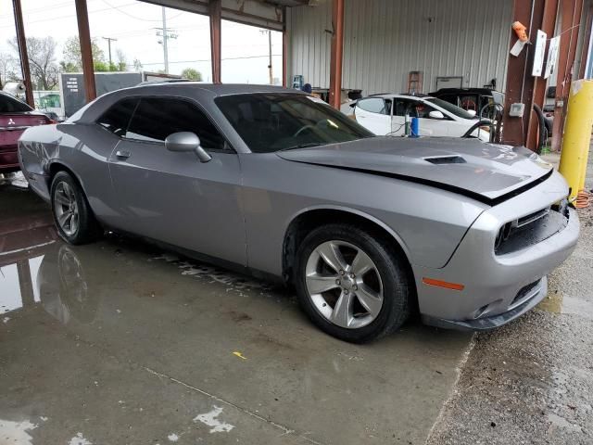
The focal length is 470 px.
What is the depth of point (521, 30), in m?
5.762
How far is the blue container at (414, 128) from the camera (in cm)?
875.0
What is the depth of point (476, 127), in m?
5.840
